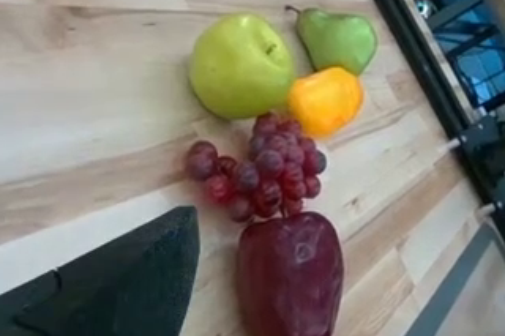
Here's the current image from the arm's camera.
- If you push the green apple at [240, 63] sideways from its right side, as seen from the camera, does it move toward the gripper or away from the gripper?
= away from the gripper
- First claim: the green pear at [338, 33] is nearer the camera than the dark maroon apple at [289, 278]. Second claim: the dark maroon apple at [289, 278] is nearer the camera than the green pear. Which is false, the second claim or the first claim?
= the first claim
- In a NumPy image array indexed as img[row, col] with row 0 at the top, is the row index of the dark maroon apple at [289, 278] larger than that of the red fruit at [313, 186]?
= yes
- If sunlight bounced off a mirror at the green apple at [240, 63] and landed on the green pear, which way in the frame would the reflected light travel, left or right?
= right
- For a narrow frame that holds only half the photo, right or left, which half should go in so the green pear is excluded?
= left
